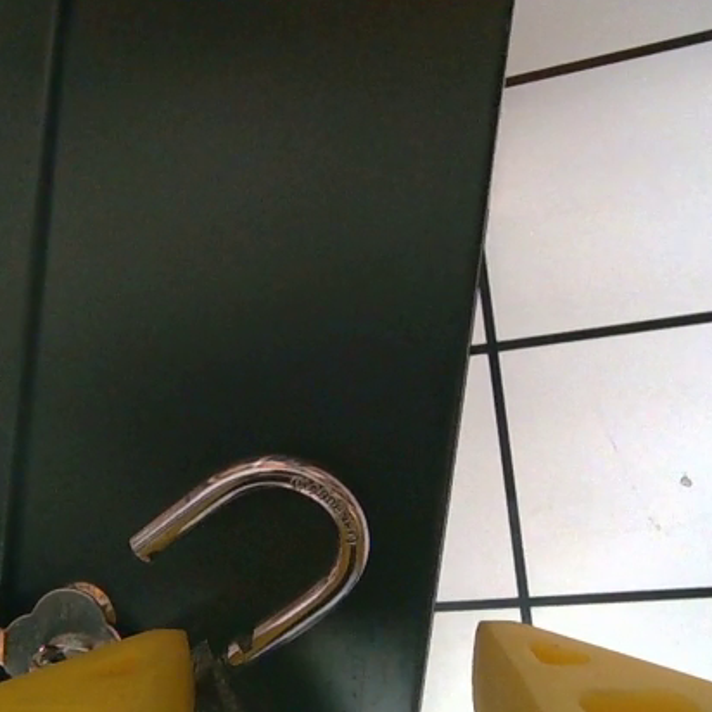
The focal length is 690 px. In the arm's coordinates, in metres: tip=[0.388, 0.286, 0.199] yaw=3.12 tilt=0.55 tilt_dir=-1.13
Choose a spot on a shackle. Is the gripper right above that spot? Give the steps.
Shackle: at (351, 538)
Spot straight below the gripper: (344, 641)
Error right in the image ~ 0.002 m
Error up in the image ~ 0.016 m
Image right, in the arm's axes = (cos(yaw), sin(yaw)) = (cos(3.12), sin(3.12)) = (-1.000, 0.022)
Image up, in the arm's axes = (-sin(yaw), cos(yaw)) = (-0.022, -1.000)
Move = error right * image right + error up * image up = 0.002 * (-1.000, 0.022) + 0.016 * (-0.022, -1.000) = (-0.002, -0.016) m
New position = tip + move = (0.388, 0.286) + (-0.002, -0.016) = (0.386, 0.270) m
Distance to move = sqrt((-0.002)**2 + (-0.016)**2) = 0.016 m
Lined up (within 0.02 m)? 0.016 < 0.02, so yes
